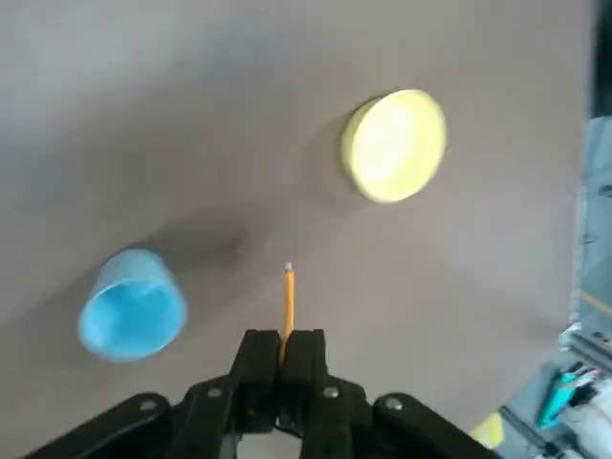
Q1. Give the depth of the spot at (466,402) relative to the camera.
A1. 30.0 in

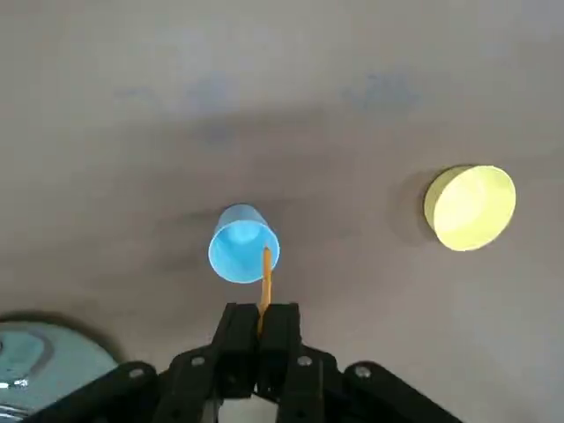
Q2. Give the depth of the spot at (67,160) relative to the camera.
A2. 15.0 in

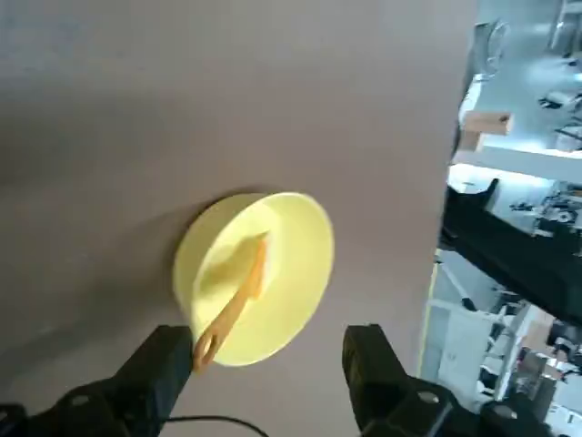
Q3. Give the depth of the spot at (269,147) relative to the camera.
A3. 10.0 in

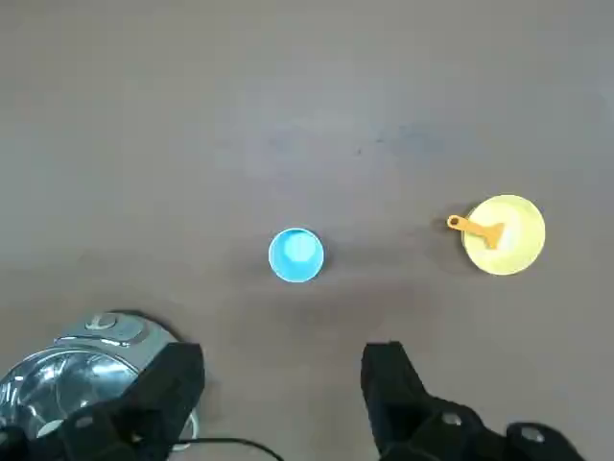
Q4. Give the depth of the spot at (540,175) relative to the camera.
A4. 22.5 in

